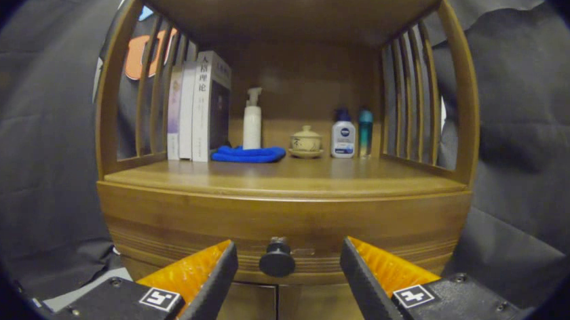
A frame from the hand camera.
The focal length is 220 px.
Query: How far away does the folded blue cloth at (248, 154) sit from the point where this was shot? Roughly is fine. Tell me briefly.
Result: About 0.44 metres.
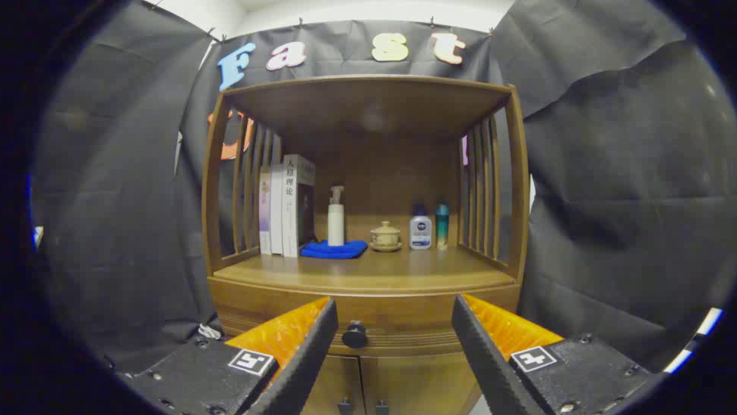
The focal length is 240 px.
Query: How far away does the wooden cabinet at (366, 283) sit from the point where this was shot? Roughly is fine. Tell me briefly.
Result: About 0.38 metres.
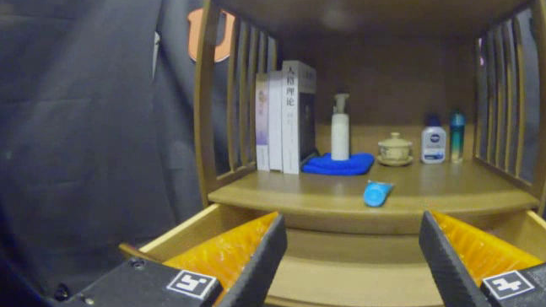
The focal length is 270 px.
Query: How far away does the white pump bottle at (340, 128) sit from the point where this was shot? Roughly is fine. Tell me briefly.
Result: About 0.64 metres.
